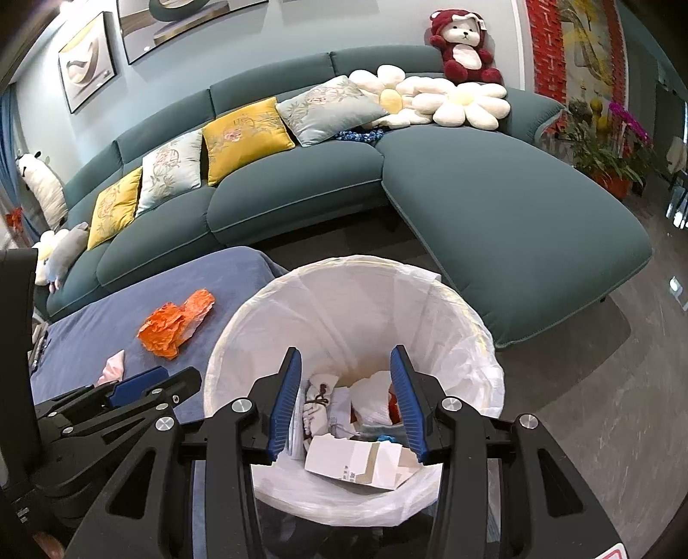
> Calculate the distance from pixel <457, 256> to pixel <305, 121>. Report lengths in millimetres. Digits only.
935
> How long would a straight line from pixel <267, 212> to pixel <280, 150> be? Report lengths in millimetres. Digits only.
366
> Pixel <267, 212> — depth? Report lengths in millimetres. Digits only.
915
